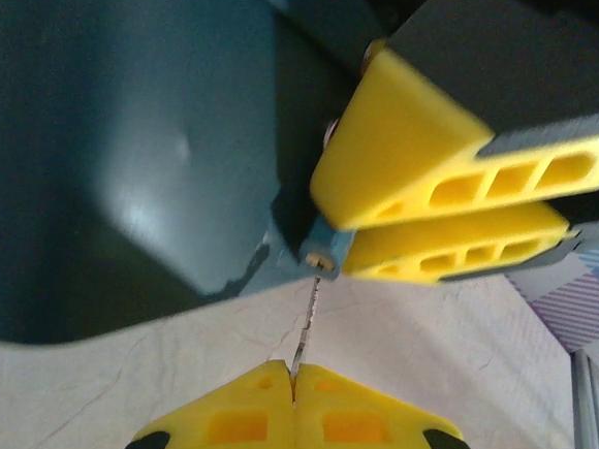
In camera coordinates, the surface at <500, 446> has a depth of twenty-nine centimetres.
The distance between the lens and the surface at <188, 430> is six centimetres.
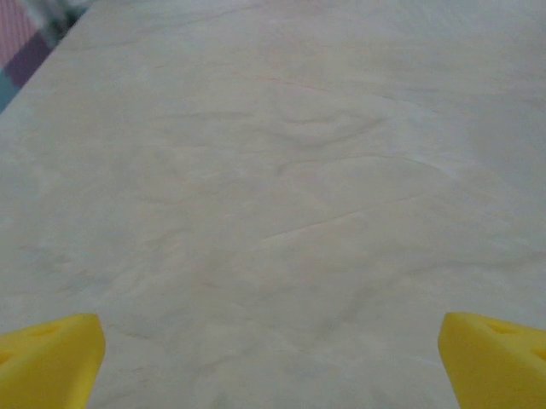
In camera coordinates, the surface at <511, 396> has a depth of seven centimetres.
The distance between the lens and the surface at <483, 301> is sixteen centimetres.
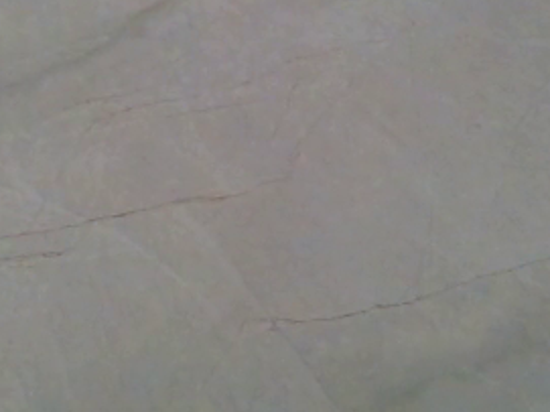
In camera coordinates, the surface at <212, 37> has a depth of twenty-two centimetres.
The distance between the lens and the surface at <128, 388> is sixteen centimetres.
